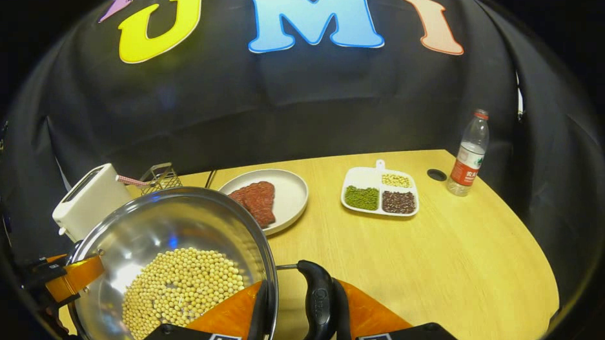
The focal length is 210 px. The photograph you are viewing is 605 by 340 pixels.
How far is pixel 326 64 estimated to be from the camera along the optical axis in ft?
1.571

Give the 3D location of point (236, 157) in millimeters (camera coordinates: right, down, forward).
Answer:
(-199, -48, 606)

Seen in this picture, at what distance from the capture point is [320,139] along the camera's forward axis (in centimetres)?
59.2

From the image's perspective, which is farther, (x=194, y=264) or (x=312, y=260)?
(x=312, y=260)

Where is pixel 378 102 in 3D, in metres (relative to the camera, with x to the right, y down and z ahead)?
(0.212, -0.222, 0.536)

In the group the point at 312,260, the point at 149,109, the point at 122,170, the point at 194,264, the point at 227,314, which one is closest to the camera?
the point at 227,314

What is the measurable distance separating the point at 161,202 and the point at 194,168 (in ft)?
1.411

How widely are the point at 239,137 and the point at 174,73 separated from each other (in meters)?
0.302

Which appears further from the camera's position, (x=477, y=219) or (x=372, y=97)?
(x=372, y=97)

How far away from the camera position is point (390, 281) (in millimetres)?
238

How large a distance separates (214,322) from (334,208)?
0.352m

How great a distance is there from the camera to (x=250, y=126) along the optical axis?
0.555m

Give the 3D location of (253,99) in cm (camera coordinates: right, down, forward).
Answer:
(-12.8, -21.6, 51.6)

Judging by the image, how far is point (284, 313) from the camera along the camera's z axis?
0.675ft

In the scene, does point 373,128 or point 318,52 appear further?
point 373,128

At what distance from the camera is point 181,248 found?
0.697 ft

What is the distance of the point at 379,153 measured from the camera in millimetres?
599

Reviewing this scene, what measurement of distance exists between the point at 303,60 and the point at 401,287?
1.903 feet

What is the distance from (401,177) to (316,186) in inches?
8.11

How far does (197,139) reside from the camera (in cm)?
56.0

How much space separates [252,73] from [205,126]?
0.214 m

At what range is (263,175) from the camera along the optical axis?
19.42 inches

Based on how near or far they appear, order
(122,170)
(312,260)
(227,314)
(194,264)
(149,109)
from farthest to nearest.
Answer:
1. (122,170)
2. (149,109)
3. (312,260)
4. (194,264)
5. (227,314)
